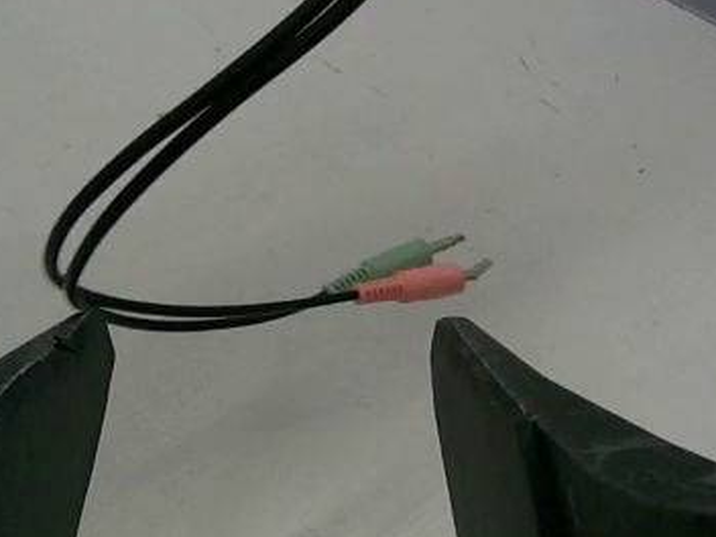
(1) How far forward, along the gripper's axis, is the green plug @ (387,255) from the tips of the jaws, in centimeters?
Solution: Something like 15.8 cm.
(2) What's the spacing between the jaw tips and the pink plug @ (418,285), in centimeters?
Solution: The pink plug @ (418,285) is 23.0 cm away.
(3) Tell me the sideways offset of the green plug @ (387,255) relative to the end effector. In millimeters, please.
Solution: Should be 48 mm right.
